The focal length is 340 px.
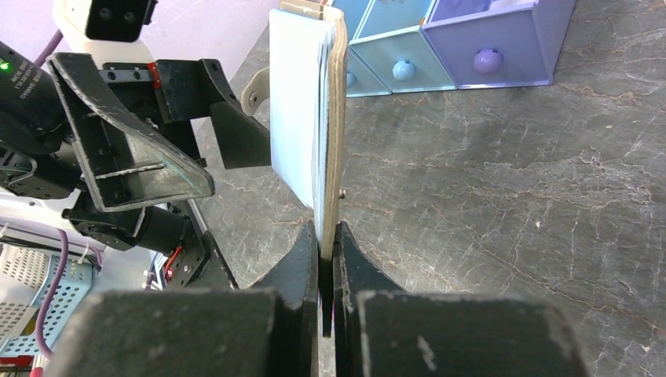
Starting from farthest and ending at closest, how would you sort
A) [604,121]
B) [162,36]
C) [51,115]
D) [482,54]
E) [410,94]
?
1. [162,36]
2. [410,94]
3. [51,115]
4. [482,54]
5. [604,121]

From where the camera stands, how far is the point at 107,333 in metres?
0.032

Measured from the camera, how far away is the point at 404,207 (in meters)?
0.289

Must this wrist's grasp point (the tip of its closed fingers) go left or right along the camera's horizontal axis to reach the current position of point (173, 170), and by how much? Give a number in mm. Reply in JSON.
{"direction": "left", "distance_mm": 94}

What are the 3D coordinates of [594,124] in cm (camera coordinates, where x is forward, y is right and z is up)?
(21.8, 17.1, 4.2)

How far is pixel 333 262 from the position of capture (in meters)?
0.100

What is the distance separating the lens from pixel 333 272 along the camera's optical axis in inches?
3.54

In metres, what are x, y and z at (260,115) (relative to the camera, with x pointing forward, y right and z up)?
(0.545, -0.114, 0.120)

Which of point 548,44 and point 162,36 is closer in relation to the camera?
point 548,44

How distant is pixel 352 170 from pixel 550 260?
0.194 metres

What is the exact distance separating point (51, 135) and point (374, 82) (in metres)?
0.295

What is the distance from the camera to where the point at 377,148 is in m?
0.339

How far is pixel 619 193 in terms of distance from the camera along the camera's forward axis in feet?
0.642

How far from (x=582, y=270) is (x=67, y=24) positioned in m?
0.372

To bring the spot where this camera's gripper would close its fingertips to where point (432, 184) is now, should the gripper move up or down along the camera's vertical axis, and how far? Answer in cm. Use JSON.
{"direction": "up", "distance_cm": 2.1}

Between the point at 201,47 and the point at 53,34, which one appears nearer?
the point at 53,34

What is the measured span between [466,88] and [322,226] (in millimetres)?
244

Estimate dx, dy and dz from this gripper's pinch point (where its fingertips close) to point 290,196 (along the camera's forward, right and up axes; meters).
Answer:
(0.250, -0.046, 0.008)

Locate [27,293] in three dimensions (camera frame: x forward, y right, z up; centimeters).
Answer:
(65.3, -59.0, -20.1)

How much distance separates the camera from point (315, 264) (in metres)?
0.097

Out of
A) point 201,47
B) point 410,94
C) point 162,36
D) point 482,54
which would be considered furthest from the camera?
point 201,47

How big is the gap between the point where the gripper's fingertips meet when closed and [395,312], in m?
0.117

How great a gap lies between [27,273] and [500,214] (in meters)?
0.856

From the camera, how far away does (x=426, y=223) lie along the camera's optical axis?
0.269 m

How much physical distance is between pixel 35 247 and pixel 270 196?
61.9 cm

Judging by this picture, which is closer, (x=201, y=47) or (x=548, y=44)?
(x=548, y=44)

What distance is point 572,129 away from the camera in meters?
0.226
